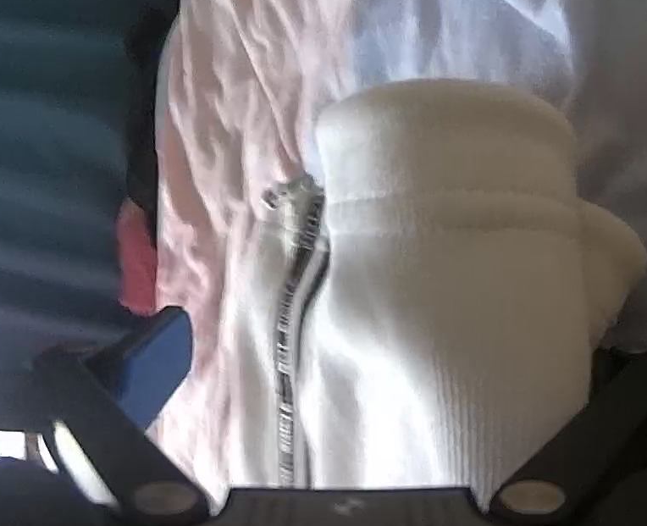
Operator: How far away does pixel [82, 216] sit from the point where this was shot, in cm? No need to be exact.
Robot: Roughly 164 cm.
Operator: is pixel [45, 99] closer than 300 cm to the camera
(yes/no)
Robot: Yes.
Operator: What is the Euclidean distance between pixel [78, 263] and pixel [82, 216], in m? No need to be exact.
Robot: 0.13 m or so.
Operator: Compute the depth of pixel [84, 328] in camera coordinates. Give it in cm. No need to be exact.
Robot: Looks like 169 cm.
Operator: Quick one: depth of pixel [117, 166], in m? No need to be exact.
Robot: About 1.64 m.
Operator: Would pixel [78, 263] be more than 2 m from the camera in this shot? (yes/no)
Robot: No.
